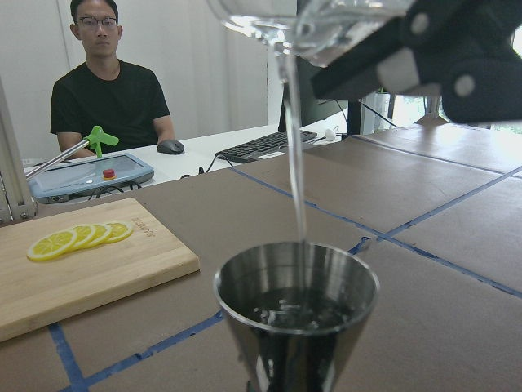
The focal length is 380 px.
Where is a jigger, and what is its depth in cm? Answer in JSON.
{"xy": [292, 351], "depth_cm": 9.6}
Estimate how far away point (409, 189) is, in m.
0.685
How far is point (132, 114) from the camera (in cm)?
167.5
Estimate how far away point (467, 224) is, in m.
0.551
